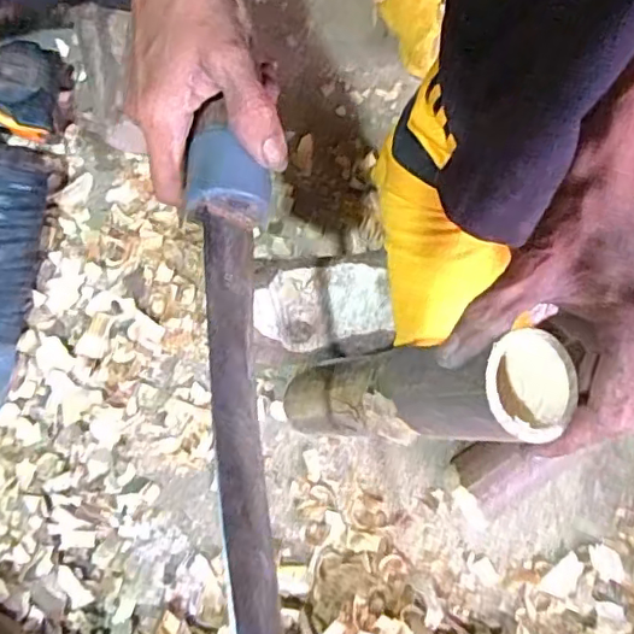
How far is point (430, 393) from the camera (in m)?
0.350
